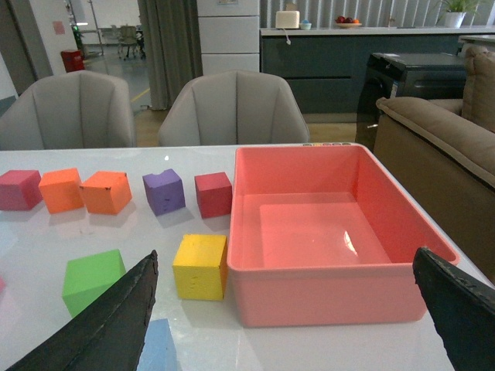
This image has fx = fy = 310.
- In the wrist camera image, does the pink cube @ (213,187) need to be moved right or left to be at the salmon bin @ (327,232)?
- right
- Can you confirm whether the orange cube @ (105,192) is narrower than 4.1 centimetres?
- no
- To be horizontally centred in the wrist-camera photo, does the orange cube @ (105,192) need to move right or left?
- right
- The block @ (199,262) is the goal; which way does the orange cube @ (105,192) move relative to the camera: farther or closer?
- closer
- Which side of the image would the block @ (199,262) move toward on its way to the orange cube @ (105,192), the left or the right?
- left
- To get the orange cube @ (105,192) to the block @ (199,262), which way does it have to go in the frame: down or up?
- down
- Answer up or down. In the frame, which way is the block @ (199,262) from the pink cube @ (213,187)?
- down
